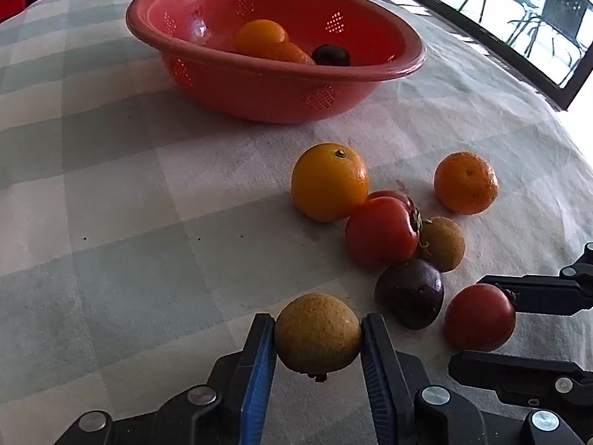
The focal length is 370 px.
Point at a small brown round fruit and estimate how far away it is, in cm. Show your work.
Pixel: (318, 341)
Edge pixels: (281, 360), (352, 311)
Size in the image = √((352 - 281)² + (360 - 311)²) = 86 px
Actual size ≈ 2.7 cm
Depth = focal length · actual size / size in the image = 370 · 2.7 / 86 = 11.6 cm
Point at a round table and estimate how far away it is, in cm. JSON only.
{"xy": [49, 232], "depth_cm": 13.8}
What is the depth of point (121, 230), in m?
0.151
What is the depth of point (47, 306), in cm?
11.9
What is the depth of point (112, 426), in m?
0.065
